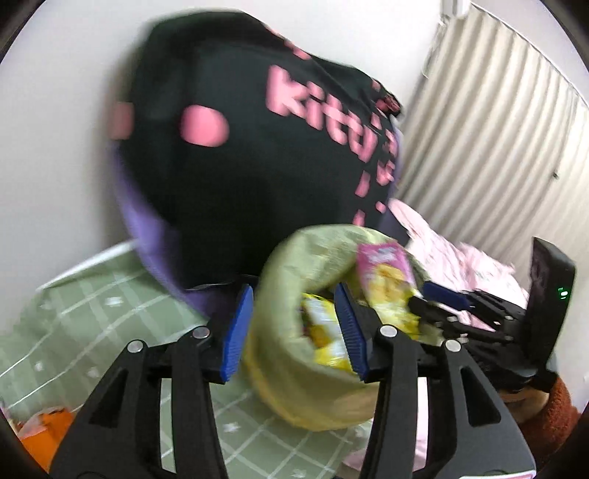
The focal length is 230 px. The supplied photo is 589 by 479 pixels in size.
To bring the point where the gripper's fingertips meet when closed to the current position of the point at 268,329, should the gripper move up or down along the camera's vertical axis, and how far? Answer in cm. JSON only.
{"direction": "down", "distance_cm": 4.9}

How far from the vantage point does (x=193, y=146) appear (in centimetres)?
16.7

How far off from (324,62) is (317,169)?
0.836 feet

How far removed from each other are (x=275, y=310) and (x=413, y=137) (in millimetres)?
1870

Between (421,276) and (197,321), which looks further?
(421,276)

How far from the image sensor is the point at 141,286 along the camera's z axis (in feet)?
0.72

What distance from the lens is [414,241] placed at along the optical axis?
98.2cm

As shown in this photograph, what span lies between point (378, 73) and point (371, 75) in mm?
64

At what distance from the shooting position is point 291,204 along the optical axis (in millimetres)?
262

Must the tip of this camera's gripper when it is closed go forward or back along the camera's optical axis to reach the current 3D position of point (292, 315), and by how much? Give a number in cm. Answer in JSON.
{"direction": "forward", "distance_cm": 5.9}

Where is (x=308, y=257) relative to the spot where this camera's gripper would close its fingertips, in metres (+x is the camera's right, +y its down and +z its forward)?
(0.020, -0.013, 0.112)

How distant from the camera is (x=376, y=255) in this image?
0.26 metres

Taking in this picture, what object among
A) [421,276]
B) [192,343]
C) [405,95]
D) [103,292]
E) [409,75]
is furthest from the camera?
[405,95]

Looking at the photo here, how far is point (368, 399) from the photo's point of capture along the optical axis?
166 millimetres

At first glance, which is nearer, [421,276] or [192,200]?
[192,200]

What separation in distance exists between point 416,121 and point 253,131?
5.985 ft

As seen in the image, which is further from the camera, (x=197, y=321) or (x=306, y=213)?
(x=306, y=213)

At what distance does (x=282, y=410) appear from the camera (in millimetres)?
188

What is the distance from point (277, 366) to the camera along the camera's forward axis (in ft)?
0.65

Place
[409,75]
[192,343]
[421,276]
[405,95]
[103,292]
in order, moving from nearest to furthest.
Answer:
[192,343] → [103,292] → [421,276] → [409,75] → [405,95]

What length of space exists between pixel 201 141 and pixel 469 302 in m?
0.30

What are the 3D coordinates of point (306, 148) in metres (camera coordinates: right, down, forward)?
(0.020, -0.107, 0.258)

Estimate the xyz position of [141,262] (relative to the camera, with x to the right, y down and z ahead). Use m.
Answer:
(-0.173, 0.030, 0.221)

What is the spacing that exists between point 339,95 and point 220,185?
26.3 centimetres

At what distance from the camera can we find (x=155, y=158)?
0.16 m

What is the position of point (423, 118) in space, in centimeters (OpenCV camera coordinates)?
(106.5, -94.8, 139.5)

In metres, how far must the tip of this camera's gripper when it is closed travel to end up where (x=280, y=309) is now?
0.07
